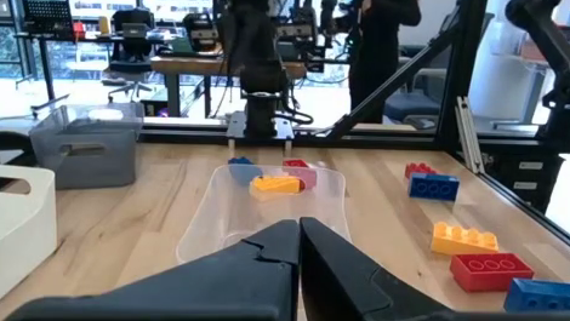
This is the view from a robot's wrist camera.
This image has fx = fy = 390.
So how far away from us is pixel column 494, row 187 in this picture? Around 63.8 cm
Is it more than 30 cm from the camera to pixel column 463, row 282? Yep
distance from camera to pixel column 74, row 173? Around 52.8 cm
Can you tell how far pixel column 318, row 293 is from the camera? Around 8.2 cm
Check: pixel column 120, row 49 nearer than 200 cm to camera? Nope
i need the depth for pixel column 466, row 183 Around 64.8 cm
